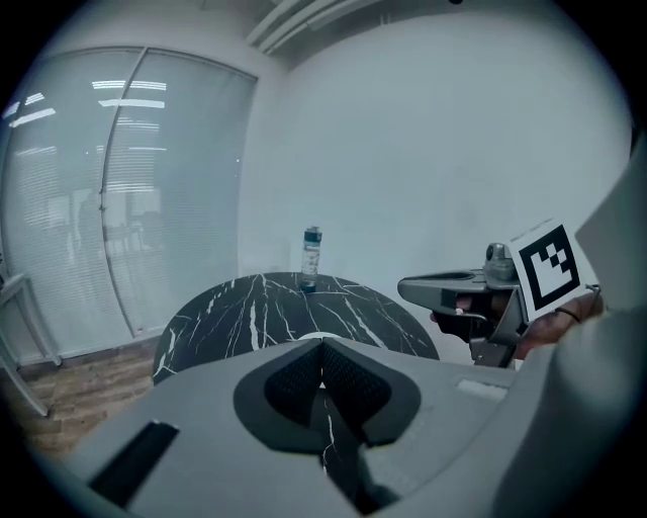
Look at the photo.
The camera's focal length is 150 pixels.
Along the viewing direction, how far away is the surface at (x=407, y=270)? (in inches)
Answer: 26.5 inches
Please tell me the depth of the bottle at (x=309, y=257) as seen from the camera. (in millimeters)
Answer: 601 millimeters
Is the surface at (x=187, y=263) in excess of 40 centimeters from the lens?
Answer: yes
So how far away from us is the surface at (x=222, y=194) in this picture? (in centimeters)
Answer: 110.4 centimeters
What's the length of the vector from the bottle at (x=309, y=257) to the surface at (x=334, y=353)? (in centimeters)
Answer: 52.1 centimeters
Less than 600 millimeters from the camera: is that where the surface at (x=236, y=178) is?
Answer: no
